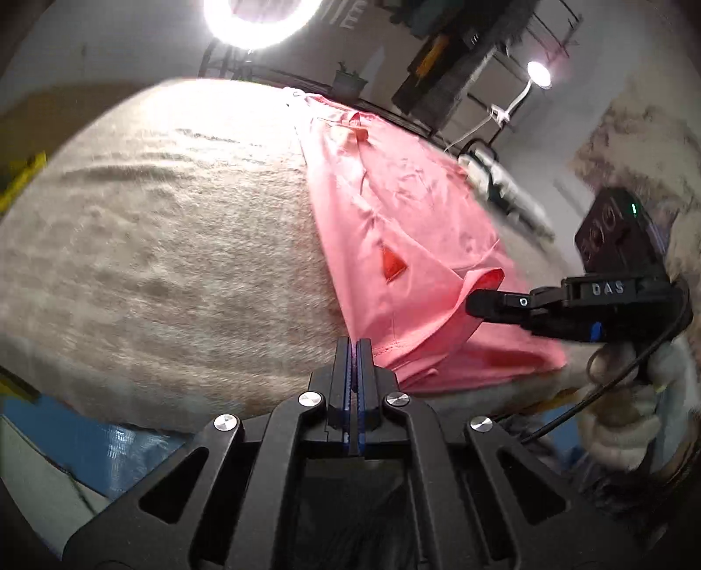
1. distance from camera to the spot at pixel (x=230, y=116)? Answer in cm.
31.3
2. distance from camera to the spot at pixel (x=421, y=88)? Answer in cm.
91.0
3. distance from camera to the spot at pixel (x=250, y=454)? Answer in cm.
6.3
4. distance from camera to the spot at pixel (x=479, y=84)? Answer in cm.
123.8
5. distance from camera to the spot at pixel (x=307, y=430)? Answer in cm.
7.0
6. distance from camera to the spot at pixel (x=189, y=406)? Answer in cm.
11.2
